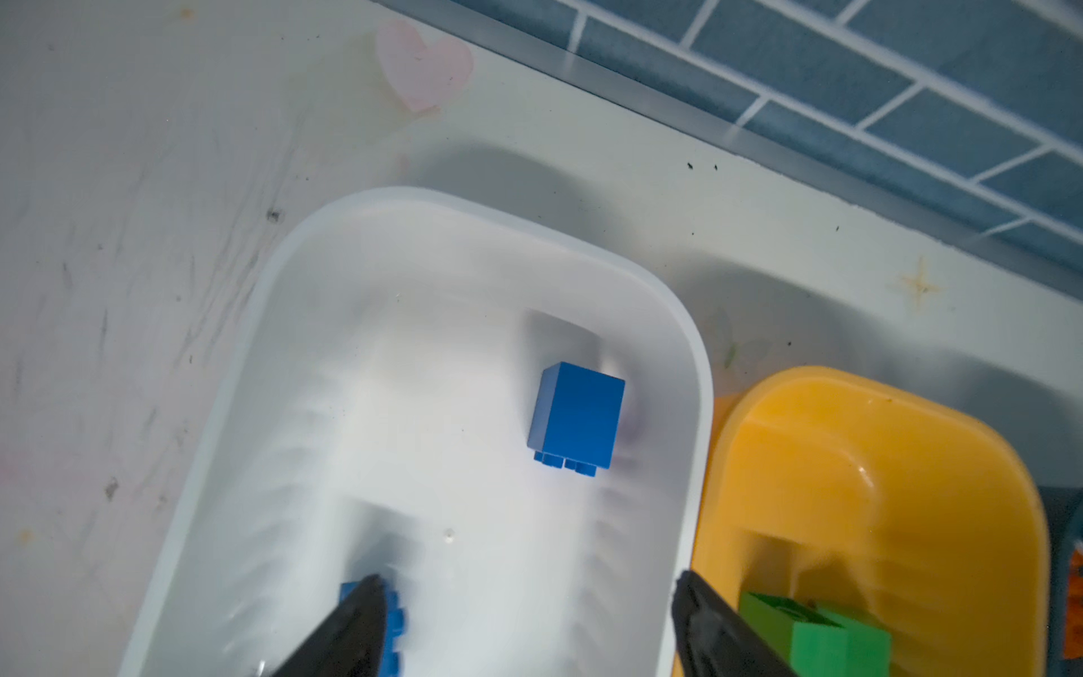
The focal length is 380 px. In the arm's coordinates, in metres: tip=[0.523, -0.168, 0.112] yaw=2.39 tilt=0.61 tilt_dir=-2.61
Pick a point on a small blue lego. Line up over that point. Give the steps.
Small blue lego: at (577, 410)
Where the gripper would land: (488, 500)
Error right in the picture ≈ 0.034 m
Error up in the picture ≈ 0.040 m
Picture right, in the arm's axes = (cos(yaw), sin(yaw)) = (cos(2.39), sin(2.39)) = (-0.731, 0.683)
Picture up, in the arm's axes = (-sin(yaw), cos(yaw)) = (-0.683, -0.731)
Move = error right · picture right + error up · picture up = 0.034 · (-0.731, 0.683) + 0.040 · (-0.683, -0.731) = (-0.052, -0.006) m
Target = tip + move = (0.523, -0.168) + (-0.052, -0.006) = (0.471, -0.174) m
Length of the move = √((-0.052)² + (-0.006)²) = 0.052 m
Lined up to begin with (within 0.02 m)? 0.052 ≥ 0.02, so no
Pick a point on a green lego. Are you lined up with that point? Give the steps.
Green lego: at (806, 638)
Where the gripper would land: (488, 500)
Error right in the picture ≈ 0.139 m
Error up in the picture ≈ -0.055 m
Picture right, in the arm's axes = (cos(yaw), sin(yaw)) = (cos(2.39), sin(2.39)) = (-0.731, 0.683)
Picture up, in the arm's axes = (-sin(yaw), cos(yaw)) = (-0.683, -0.731)
Move = error right · picture right + error up · picture up = 0.139 · (-0.731, 0.683) + (-0.055) · (-0.683, -0.731) = (-0.064, 0.135) m
Target = tip + move = (0.523, -0.168) + (-0.064, 0.135) = (0.459, -0.033) m
Length of the move = √((-0.064)² + 0.135²) = 0.149 m
Lined up (within 0.02 m)? 0.149 ≥ 0.02, so no
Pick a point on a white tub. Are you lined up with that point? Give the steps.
White tub: at (366, 466)
Where the gripper would land: (488, 500)
Error right in the picture ≈ -0.057 m
Error up in the picture ≈ 0.017 m
Picture right, in the arm's axes = (cos(yaw), sin(yaw)) = (cos(2.39), sin(2.39)) = (-0.731, 0.683)
Picture up, in the arm's axes = (-sin(yaw), cos(yaw)) = (-0.683, -0.731)
Move = error right · picture right + error up · picture up = -0.057 · (-0.731, 0.683) + 0.017 · (-0.683, -0.731) = (0.030, -0.051) m
Target = tip + move = (0.523, -0.168) + (0.030, -0.051) = (0.553, -0.219) m
Length of the move = √(0.030² + (-0.051)²) = 0.059 m
Lined up (within 0.02 m)? 0.059 ≥ 0.02, so no
